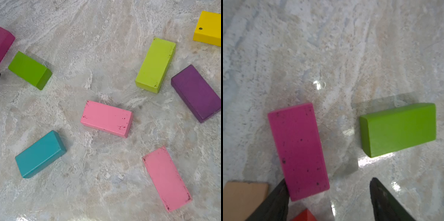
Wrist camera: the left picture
What's the grasp width for the teal brick at pixel (40, 154) in millimetres?
32 mm
What's the grasp width for the lime brick at pixel (155, 63) in millimetres?
31 mm
What's the grasp width for the purple brick at pixel (196, 96) in millimetres?
33 mm
What's the biggest dimension of the purple brick at pixel (196, 96) in millimetres?
61 mm
The teal brick at pixel (40, 154), length end to end in millimetres?
64 mm
Give the 3D distance separating the lime brick at pixel (155, 63) and the teal brick at pixel (40, 154). (Unit: millimetres)
178 mm
distance camera the teal brick at pixel (40, 154)
(Unit: millimetres)
254 mm
